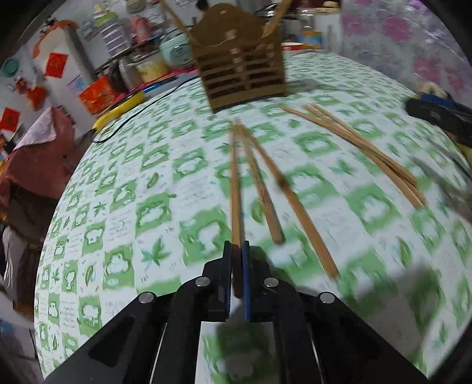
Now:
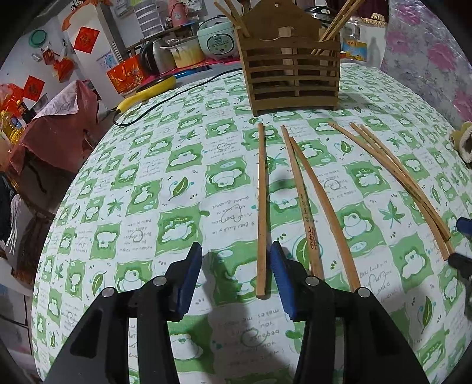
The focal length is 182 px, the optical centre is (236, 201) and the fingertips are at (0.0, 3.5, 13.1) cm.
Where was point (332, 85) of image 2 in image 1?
[279, 73]
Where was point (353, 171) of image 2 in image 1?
[300, 140]
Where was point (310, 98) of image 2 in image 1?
[260, 89]
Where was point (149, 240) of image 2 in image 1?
[129, 227]
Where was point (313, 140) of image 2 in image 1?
[263, 123]
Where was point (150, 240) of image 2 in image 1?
[130, 226]
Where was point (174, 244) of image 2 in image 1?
[149, 225]
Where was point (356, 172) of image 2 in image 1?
[303, 140]
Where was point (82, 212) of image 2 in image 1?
[72, 220]
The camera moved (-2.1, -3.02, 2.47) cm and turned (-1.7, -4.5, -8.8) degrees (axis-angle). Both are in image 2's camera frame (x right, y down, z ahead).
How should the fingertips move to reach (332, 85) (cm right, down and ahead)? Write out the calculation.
Same point in image 1: (279, 73)
Lens distortion: too large to triangulate
Depth by eye: about 20.5 cm
Right of the camera: about 14.4 cm
Down from the camera: about -17.5 cm
Offset = (right, down, depth) - fingertips = (14.4, -17.5, 20.5) - (0.0, 3.5, 13.1) = (14.4, -21.0, 7.4) cm
Between the fingers? no
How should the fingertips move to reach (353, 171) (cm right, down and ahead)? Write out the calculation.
Same point in image 1: (300, 140)
Lens distortion: significant, but it mostly cancels in the depth
With the camera's turn undone = (300, 140) rotated by (1.7, 4.5, 8.8) degrees = (327, 144)
Shift in y = 144 - 171 = -27 px
Pixels from centre = 144 - 201 = -57 px
Depth = (focal length * move down - pixels from centre * move ahead) / shift = (182 * (-3.02) - (-57) * 2.47) / (-27) = (-549.64 - (-140.79)) / (-27) = -408.85 / (-27) = 15.1 cm
Right of the camera: about 11.5 cm
Down from the camera: about -2.9 cm
Offset = (right, down, depth) - fingertips = (11.5, -2.9, 15.1) - (0.0, 3.5, 13.1) = (11.5, -6.4, 2.0) cm
Between the fingers? no
